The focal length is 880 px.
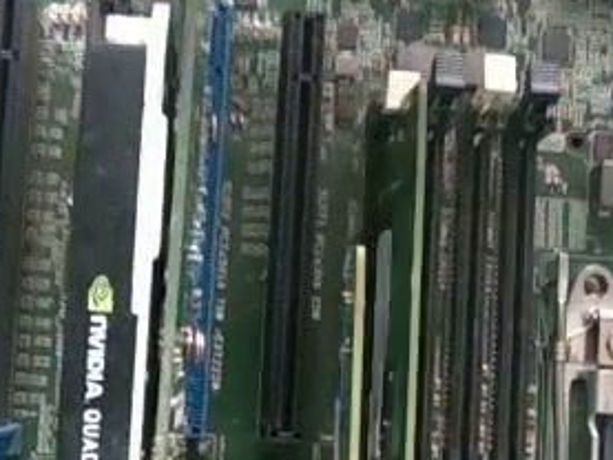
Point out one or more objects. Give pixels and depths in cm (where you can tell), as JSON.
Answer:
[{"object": "ram", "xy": [357, 436]}, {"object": "black card", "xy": [111, 326], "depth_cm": 11.5}]

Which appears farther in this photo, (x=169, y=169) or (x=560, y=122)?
(x=560, y=122)

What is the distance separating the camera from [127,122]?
4.68 inches

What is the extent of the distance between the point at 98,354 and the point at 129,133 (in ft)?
0.098

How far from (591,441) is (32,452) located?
0.389ft

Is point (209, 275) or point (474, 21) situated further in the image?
point (474, 21)

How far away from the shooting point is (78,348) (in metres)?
0.114

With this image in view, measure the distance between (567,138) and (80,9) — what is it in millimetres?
111

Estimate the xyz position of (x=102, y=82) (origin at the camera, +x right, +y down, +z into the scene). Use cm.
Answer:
(-2.7, -2.0, 11.9)

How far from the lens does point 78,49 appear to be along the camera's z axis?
0.628 feet

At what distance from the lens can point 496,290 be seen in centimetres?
19.1

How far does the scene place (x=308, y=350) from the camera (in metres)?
0.185

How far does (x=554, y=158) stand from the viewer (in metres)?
0.199

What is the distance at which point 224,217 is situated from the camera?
189 millimetres

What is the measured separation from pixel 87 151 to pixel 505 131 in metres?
0.101

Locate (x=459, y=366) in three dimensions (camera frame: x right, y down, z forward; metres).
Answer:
(0.032, 0.029, 0.186)

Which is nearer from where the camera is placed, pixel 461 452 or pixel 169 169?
pixel 169 169

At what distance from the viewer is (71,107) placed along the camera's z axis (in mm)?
189
